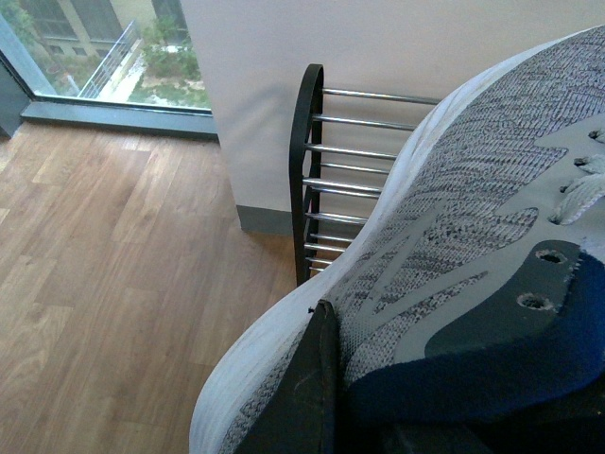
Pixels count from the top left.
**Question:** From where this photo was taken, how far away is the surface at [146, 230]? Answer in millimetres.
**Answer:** Close to 1016 mm.

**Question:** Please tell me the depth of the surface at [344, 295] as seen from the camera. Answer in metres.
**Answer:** Close to 0.096 m.

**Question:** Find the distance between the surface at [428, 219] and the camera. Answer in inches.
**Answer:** It's 3.9 in away.

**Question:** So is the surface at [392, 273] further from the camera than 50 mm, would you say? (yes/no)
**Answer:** Yes

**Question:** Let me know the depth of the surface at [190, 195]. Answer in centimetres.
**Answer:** Estimated at 108.3 cm.

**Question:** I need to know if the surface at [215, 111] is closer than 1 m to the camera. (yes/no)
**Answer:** Yes

